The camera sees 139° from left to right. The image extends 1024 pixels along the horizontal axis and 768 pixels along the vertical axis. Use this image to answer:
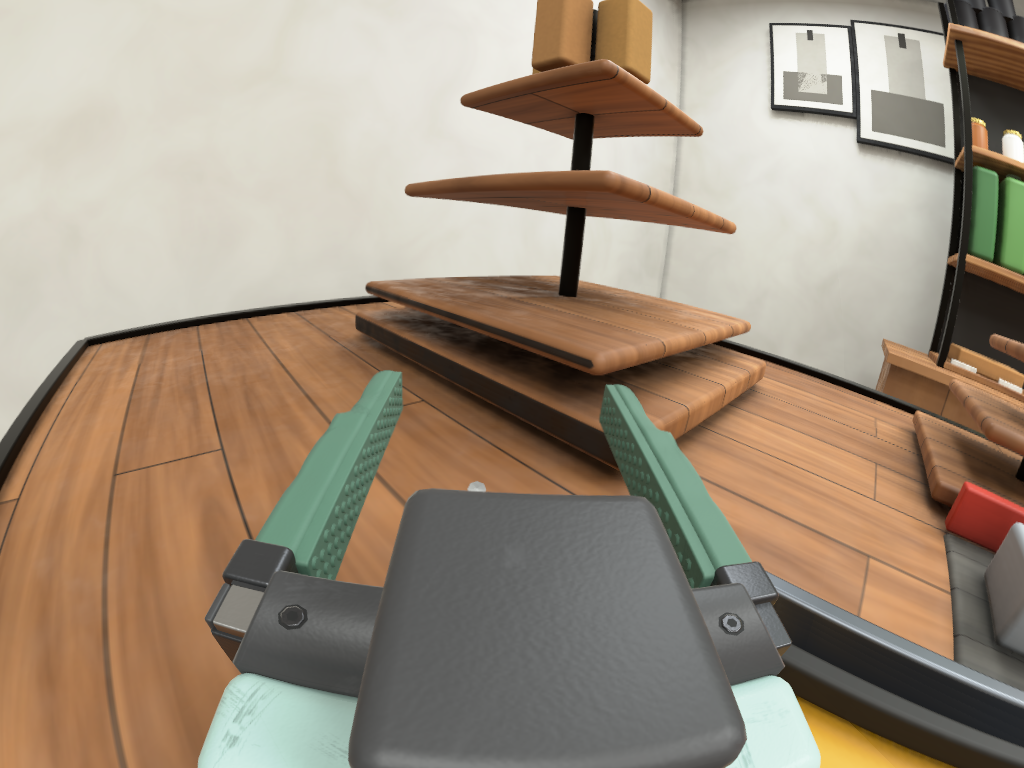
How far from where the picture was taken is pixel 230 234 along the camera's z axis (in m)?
1.006

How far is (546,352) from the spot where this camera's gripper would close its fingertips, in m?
0.196

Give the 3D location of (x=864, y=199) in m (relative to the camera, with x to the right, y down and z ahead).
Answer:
(1.981, -1.037, 1.634)

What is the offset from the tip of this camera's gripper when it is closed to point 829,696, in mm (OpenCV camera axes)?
(118, 108, -77)

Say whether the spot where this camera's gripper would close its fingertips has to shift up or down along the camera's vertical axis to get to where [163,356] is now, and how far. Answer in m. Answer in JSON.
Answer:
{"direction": "up", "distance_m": 0.049}

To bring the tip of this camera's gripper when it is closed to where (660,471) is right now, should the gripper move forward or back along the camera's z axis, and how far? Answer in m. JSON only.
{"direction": "back", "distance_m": 0.056}

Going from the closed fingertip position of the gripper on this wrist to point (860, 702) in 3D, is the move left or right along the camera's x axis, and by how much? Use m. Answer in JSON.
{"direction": "right", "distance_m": 0.127}

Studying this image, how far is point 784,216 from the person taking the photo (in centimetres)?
203.4

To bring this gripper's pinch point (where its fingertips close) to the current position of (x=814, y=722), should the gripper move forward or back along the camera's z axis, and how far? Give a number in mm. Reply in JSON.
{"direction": "back", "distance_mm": 78}

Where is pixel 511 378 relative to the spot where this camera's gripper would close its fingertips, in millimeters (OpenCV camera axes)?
(3, -10, 246)

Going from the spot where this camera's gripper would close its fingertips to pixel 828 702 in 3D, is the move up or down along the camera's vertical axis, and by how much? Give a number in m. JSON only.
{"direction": "down", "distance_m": 0.111}

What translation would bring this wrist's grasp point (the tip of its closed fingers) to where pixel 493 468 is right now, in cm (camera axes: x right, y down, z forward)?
(-1.2, 6.4, 17.3)

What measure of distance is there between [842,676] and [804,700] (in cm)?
1.8

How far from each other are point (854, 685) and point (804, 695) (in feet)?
0.065

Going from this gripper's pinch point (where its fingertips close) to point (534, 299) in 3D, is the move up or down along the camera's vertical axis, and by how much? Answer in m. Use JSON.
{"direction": "up", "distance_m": 0.115}

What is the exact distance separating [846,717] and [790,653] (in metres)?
0.040

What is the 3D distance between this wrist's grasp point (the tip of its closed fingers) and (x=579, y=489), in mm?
181

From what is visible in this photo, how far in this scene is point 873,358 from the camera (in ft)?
5.880

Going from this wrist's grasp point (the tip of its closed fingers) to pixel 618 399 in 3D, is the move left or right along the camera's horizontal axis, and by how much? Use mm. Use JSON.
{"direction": "right", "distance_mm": 43}

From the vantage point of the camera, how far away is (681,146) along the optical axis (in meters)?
2.405
